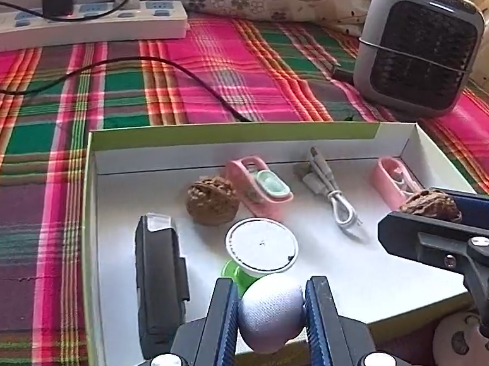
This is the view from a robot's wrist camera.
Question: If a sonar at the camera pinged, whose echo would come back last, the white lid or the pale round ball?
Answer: The white lid

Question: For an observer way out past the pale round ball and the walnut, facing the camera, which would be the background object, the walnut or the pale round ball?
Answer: The pale round ball

